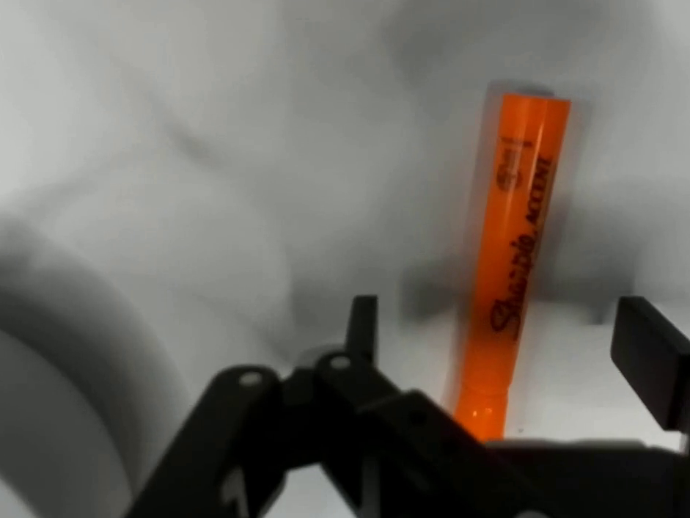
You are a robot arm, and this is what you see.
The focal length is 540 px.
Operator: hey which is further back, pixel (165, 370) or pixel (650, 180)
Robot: pixel (165, 370)
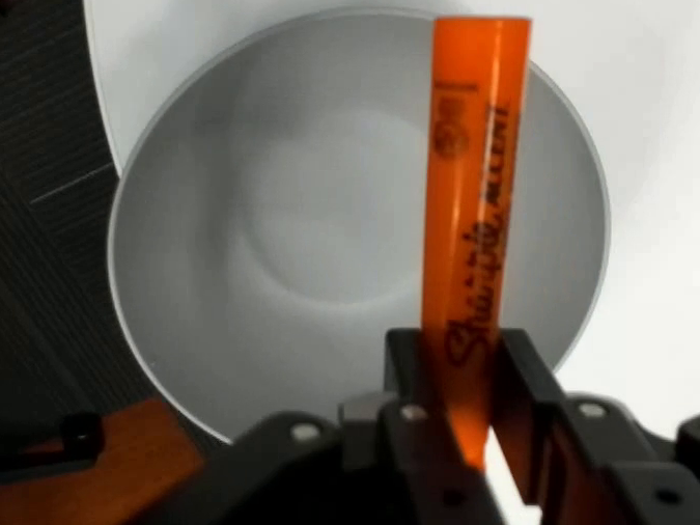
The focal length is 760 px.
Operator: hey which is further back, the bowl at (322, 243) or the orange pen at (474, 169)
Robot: the bowl
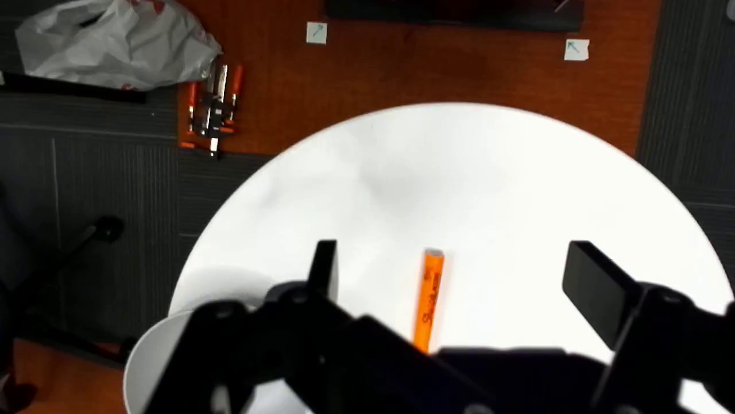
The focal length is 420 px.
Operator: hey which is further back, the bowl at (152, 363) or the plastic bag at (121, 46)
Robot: the plastic bag
